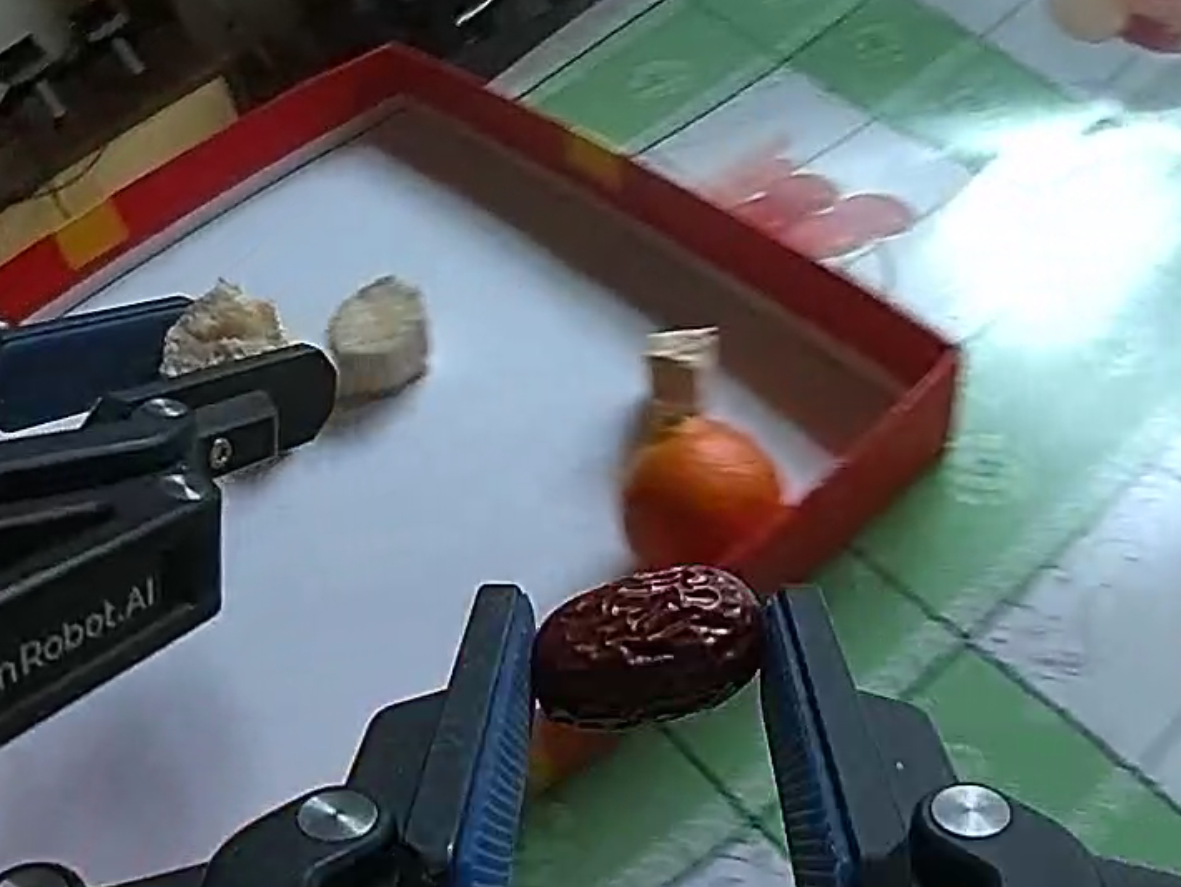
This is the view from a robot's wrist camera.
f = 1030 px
Can you tell me which is farther away, the brown fruit located at 652,646 or the glossy round orange located at 699,488? Answer: the glossy round orange
How wide should I open the fingers to get around the glossy round orange located at 699,488? Answer: 33mm
